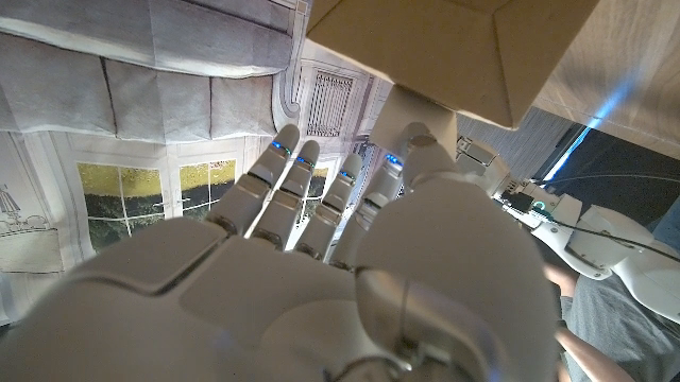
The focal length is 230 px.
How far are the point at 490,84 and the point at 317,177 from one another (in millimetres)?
806

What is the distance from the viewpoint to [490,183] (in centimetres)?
40.8

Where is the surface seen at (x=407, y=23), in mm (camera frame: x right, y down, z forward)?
(42, -94, 138)

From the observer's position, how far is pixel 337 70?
2.419 feet

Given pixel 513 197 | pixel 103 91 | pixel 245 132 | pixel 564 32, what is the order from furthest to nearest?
pixel 245 132
pixel 103 91
pixel 513 197
pixel 564 32

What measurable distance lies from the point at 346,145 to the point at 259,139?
0.344 meters

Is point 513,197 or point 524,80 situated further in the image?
point 513,197

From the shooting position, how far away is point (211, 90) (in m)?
0.557

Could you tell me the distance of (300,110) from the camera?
2.422 feet

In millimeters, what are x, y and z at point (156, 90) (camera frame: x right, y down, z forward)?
(-376, -206, 496)

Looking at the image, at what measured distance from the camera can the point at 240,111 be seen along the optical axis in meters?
0.635

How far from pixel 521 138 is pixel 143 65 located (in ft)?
6.829

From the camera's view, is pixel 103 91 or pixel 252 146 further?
pixel 252 146

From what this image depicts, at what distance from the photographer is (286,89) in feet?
2.232

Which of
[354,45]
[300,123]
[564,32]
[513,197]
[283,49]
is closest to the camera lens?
[564,32]

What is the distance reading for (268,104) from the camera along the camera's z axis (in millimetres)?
676

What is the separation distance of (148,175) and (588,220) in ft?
2.767

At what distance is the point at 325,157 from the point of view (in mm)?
888

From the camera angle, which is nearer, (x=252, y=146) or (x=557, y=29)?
(x=557, y=29)

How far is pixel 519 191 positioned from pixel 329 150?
2.020 ft

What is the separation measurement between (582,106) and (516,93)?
20.64 inches

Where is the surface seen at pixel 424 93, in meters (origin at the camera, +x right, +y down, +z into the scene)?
(0.053, -0.057, 0.141)

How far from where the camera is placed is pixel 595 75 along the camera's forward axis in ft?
0.947
